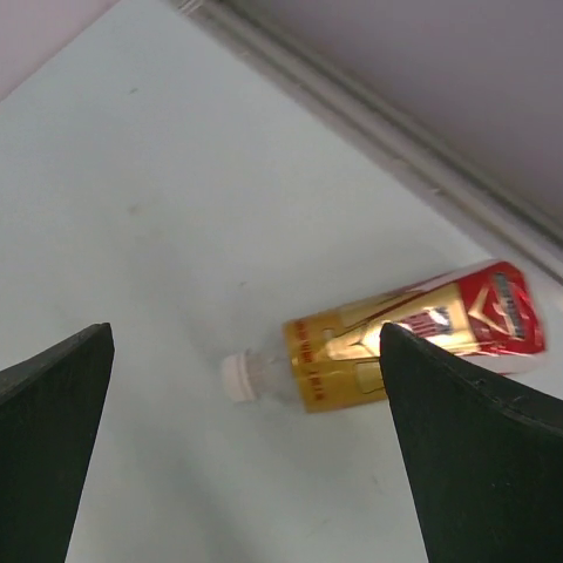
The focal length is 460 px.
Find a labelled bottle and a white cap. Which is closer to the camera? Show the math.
Labelled bottle: at (475, 311), depth: about 24.7 cm
White cap: at (236, 378), depth: about 28.8 cm
Comparison: 24.7 < 28.8
Answer: labelled bottle
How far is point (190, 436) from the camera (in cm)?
32.9
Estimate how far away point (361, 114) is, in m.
0.398
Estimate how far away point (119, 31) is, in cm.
50.1
